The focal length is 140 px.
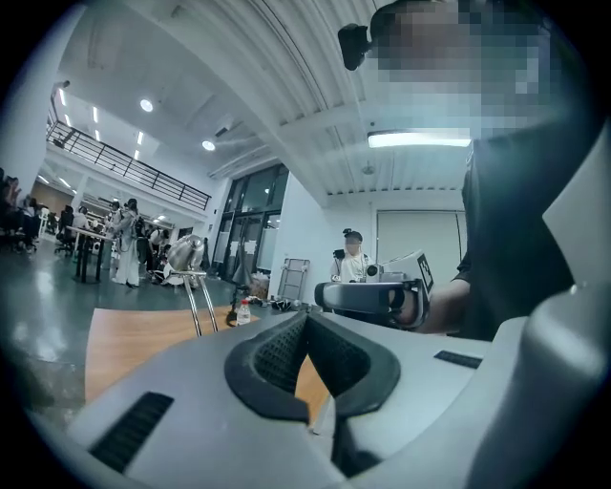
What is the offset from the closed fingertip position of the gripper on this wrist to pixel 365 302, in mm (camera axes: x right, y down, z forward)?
(49, 5, 17)

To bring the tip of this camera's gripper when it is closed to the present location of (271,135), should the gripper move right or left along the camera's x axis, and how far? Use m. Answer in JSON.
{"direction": "left", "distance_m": 0.424}

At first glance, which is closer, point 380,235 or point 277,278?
point 380,235

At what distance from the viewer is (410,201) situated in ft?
8.36

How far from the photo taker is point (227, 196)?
225.32 inches

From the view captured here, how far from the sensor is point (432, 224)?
2.41 metres

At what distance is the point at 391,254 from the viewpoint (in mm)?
2681

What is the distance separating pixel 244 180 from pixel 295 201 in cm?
327.5

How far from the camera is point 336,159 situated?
2079mm

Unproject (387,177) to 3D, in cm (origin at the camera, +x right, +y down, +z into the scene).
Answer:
(148.9, -119.4, 231.0)

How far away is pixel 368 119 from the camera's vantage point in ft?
4.33

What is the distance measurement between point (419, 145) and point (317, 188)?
6.141ft

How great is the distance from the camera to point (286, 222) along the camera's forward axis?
12.243 ft

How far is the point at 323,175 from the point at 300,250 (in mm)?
1742

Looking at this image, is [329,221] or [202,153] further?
[202,153]

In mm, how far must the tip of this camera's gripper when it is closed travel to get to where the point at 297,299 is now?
3146

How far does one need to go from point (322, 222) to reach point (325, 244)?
53.3 cm

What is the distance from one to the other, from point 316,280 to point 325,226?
1.22m

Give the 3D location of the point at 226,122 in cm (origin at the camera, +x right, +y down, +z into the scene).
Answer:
(-241.2, -365.3, 331.9)

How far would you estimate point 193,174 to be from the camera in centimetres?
484.8

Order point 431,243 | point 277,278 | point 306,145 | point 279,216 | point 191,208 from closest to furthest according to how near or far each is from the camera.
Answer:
point 306,145, point 431,243, point 277,278, point 279,216, point 191,208

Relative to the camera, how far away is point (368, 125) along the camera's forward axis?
1.40m

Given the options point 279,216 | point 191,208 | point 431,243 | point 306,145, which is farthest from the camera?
point 191,208

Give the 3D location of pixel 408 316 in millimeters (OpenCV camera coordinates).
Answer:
(126, 92, 145)

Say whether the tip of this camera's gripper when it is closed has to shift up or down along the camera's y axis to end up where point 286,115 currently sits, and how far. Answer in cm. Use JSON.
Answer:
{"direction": "up", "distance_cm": 161.4}

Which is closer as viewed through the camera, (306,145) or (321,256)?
(306,145)

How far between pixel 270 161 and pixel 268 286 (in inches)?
167.81
